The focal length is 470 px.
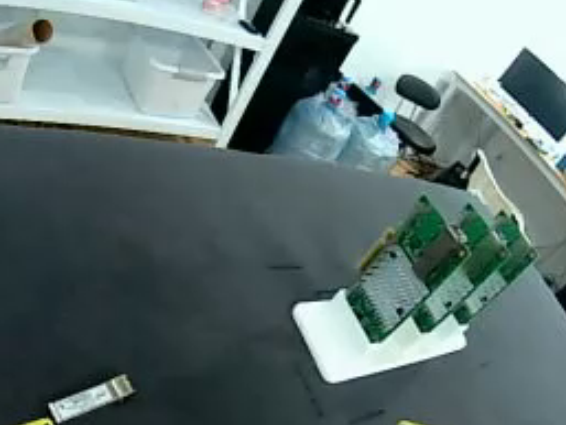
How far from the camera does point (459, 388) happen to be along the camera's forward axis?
0.447 meters

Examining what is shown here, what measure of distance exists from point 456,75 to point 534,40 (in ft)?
2.814

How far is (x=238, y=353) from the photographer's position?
345 millimetres

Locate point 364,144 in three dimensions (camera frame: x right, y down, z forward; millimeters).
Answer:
(360, -301, 2006)

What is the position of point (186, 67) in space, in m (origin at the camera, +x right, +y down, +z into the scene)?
(-0.354, -0.558, 1.678)

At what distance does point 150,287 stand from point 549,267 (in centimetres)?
318.9

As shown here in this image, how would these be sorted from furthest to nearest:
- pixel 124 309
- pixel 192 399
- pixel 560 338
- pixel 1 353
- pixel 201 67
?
1. pixel 201 67
2. pixel 560 338
3. pixel 124 309
4. pixel 192 399
5. pixel 1 353

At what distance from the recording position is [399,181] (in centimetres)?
76.6

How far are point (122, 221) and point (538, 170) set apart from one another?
327.4cm

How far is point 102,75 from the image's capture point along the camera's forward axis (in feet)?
5.489

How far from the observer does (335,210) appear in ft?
1.911

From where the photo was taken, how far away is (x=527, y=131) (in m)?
2.572

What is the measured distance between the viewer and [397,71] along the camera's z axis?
2.645m

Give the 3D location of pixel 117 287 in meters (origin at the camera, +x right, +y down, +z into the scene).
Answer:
(-0.126, 0.056, 0.334)

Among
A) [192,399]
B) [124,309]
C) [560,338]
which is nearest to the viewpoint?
[192,399]

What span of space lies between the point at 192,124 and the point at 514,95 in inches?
89.99

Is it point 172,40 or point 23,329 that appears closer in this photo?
point 23,329

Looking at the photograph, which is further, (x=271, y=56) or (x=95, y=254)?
(x=271, y=56)

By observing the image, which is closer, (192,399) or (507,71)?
(192,399)

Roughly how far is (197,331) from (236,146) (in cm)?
176.3

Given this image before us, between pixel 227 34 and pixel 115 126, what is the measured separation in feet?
1.691

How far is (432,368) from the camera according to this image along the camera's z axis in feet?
1.470

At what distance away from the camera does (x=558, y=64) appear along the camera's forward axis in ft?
9.651
